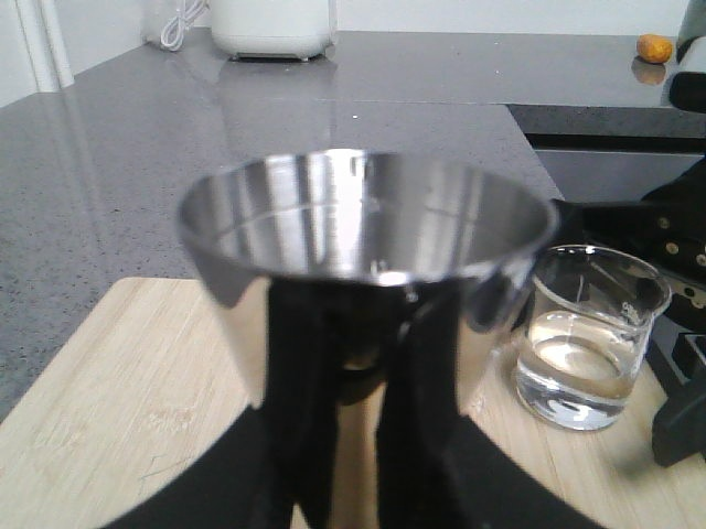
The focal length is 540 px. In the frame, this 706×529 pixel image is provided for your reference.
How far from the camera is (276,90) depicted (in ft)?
2.532

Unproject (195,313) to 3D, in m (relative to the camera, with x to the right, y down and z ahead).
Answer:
(-0.083, 0.037, 0.287)

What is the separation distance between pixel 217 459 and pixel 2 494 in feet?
0.556

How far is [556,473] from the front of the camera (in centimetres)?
20.4

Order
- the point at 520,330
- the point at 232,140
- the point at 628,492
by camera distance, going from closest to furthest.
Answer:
the point at 628,492 < the point at 520,330 < the point at 232,140

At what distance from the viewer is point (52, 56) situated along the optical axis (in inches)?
29.26

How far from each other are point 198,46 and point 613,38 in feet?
2.883

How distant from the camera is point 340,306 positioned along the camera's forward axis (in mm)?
60

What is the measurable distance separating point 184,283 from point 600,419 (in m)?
0.220

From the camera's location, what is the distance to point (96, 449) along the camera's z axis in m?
0.211

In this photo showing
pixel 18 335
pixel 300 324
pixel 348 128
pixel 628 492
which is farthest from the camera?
pixel 348 128

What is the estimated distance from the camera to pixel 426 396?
7.0 centimetres

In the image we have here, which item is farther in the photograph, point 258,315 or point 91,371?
point 91,371

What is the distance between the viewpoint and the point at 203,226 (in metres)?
0.115

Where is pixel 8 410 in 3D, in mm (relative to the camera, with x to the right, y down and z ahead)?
(-158, 77, 250)

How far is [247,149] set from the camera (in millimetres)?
561

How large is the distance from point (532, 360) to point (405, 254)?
0.118 m

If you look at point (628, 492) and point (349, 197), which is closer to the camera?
point (349, 197)

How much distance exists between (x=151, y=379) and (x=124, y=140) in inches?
16.03

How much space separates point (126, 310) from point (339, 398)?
24.9 centimetres

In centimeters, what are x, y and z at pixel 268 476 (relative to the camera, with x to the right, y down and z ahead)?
(-1.1, 3.1, 7.2)

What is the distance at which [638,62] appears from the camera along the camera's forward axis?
3.167ft

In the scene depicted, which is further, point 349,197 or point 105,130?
point 105,130
